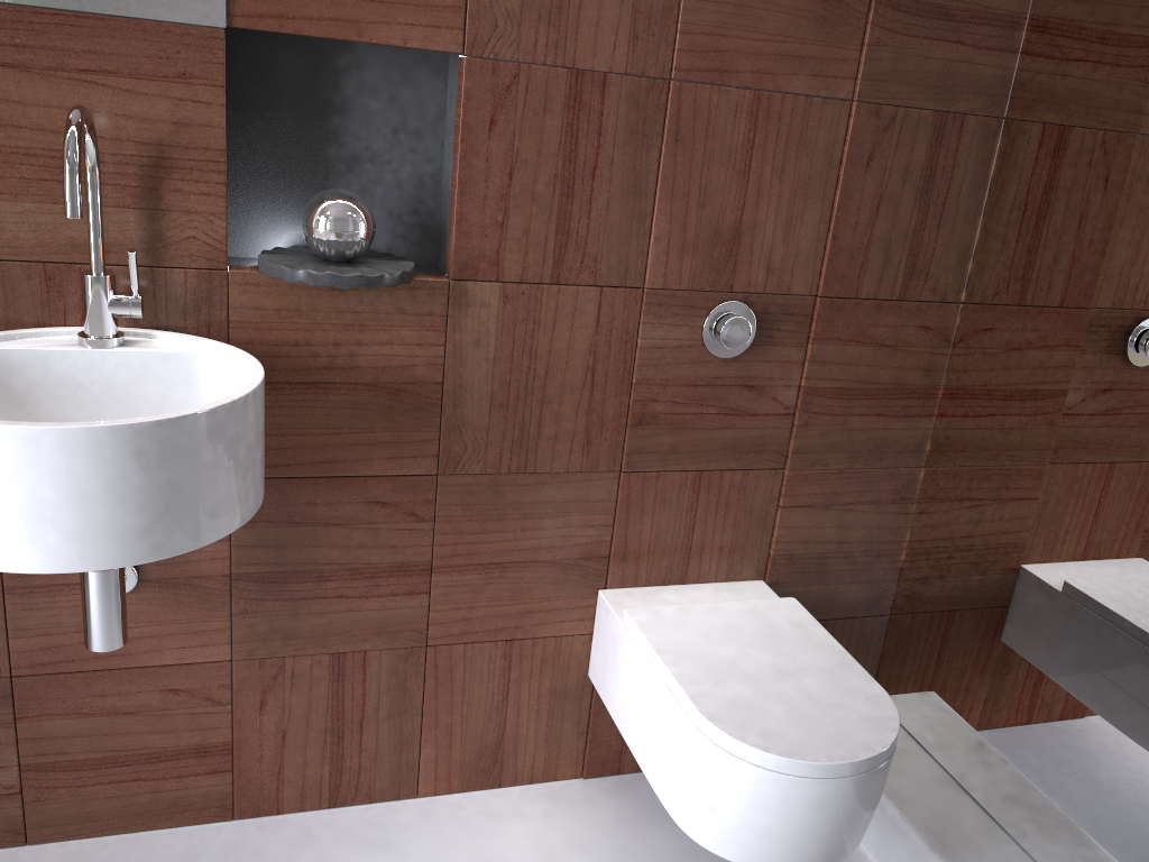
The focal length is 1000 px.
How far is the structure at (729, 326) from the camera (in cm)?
165.1
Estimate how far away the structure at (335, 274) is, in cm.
144.7
